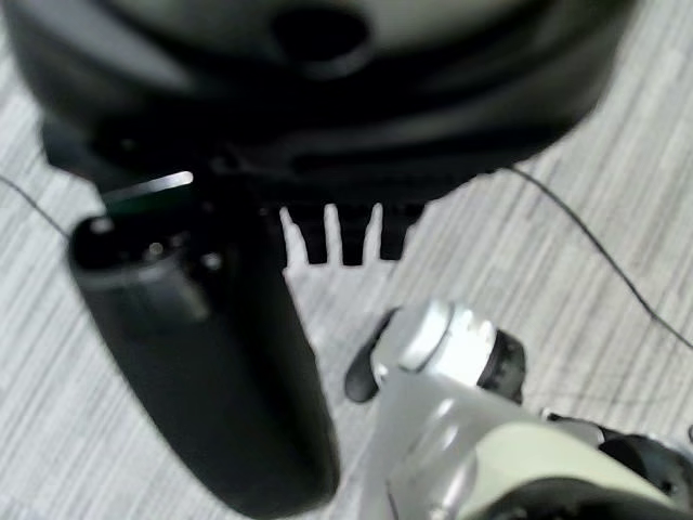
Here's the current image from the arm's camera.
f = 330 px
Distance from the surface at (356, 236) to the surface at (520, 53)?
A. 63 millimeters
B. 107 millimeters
B.
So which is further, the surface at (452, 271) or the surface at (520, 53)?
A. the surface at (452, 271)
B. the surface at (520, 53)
A.
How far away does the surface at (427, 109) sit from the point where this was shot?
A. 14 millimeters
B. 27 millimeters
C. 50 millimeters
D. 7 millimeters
C.
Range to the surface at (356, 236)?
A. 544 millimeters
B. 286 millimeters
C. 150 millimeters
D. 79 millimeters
C.
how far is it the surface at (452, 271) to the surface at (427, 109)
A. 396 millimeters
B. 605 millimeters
B.
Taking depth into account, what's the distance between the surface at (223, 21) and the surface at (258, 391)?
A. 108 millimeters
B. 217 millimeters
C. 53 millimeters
C.
